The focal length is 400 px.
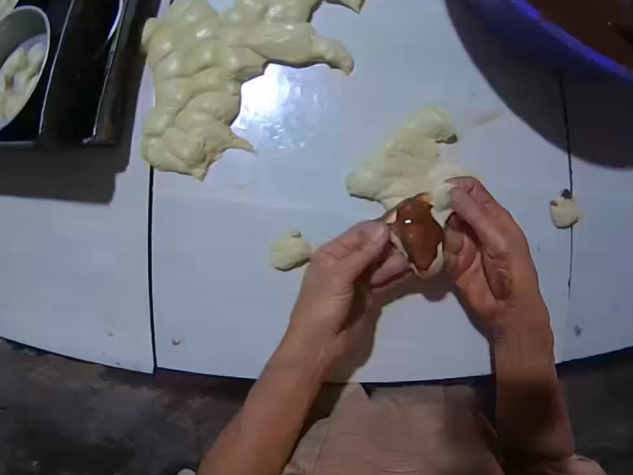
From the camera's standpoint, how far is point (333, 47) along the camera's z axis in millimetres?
396

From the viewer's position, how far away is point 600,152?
38.8 centimetres

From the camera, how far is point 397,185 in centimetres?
39.9

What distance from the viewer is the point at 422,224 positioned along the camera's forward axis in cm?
31.1

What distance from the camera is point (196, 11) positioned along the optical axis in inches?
16.34

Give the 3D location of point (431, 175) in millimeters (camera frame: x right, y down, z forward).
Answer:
(123, -64, 406)

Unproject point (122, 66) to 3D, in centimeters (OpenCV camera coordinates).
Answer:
(-23.5, -19.8, 40.2)

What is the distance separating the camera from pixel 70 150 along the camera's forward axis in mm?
384

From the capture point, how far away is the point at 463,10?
0.386 metres

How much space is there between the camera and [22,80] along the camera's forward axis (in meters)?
0.346

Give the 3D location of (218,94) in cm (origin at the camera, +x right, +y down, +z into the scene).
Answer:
(-10.9, -15.6, 40.9)

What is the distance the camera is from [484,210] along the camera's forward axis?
0.991 feet
